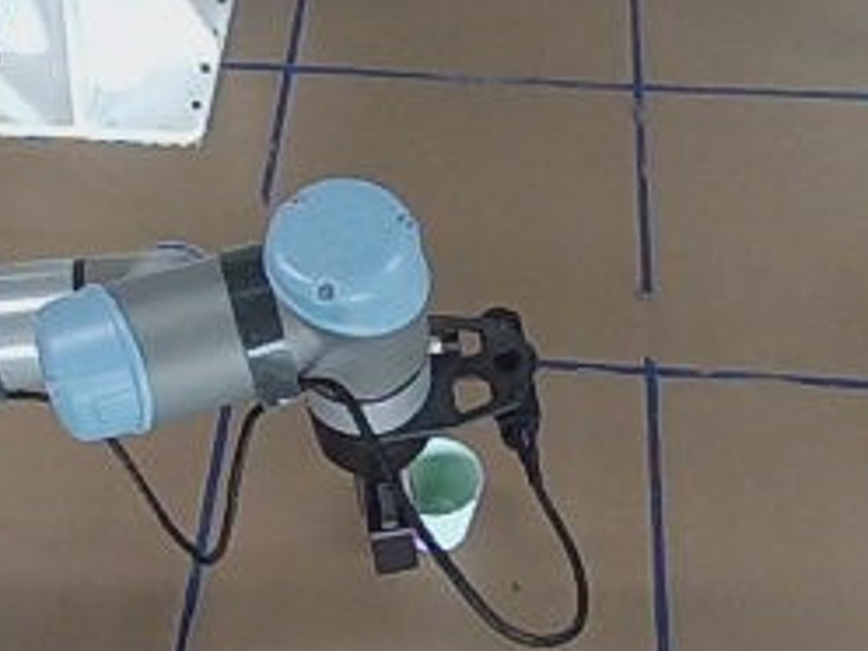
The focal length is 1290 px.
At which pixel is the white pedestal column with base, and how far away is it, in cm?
(99, 36), 138.3 cm
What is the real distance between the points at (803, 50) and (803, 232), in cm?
28.4
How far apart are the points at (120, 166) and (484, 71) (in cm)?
42.7
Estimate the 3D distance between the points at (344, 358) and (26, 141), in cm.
89.3
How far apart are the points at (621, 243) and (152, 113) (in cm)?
53.1
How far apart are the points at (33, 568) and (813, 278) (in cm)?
80.4
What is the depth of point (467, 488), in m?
1.064
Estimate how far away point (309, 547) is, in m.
1.126
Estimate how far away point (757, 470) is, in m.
1.177
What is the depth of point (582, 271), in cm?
130.8
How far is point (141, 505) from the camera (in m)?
1.152
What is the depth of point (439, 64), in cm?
149.0
